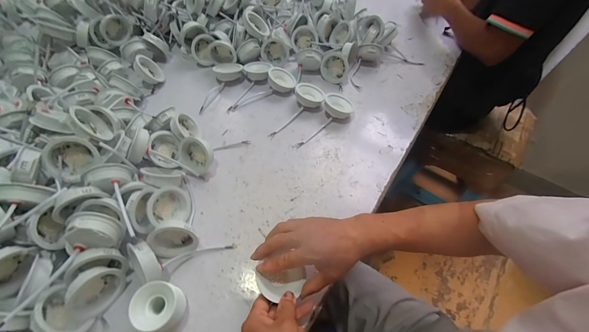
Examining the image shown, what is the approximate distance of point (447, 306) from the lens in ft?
3.521

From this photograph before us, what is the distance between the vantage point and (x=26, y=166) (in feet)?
1.249

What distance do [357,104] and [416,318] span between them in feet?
1.484

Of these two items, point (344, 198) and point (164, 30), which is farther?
point (164, 30)

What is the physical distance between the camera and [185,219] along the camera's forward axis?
449 mm

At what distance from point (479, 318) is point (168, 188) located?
4.125 feet

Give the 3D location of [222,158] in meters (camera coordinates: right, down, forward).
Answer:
(-0.145, -0.016, 0.539)

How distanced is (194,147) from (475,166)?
0.905 m

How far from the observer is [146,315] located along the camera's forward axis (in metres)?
0.341

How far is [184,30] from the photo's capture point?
0.643 m

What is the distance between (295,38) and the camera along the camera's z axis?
725 mm

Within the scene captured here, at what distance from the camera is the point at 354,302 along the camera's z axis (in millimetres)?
508

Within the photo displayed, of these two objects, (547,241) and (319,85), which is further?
(319,85)

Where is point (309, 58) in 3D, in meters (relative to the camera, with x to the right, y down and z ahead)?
(0.036, -0.259, 0.643)

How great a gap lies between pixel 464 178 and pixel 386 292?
0.667 m

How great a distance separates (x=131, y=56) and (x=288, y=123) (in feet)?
1.392

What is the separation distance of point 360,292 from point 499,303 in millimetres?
962

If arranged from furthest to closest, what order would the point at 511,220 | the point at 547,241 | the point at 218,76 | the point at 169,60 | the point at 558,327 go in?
1. the point at 169,60
2. the point at 218,76
3. the point at 511,220
4. the point at 547,241
5. the point at 558,327

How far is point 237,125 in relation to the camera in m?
0.584

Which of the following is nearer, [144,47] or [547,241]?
[547,241]

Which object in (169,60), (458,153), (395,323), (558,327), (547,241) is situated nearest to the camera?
(558,327)

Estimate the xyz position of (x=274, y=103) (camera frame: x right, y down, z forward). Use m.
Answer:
(-0.048, -0.146, 0.624)

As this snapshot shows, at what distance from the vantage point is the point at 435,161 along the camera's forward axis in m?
0.985
